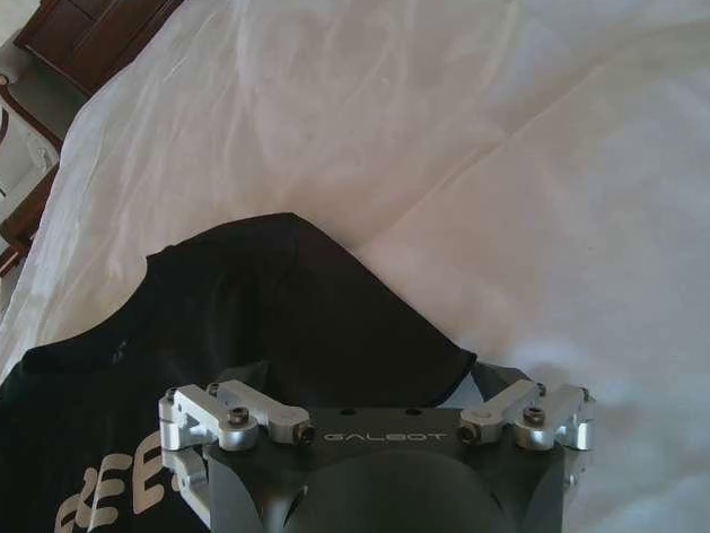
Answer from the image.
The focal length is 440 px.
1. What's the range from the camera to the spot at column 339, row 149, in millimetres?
387
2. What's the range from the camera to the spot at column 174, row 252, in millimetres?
430
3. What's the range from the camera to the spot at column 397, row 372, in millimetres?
242
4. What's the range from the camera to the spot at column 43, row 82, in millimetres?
2530
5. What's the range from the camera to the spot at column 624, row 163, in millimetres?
223
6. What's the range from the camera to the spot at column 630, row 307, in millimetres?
193
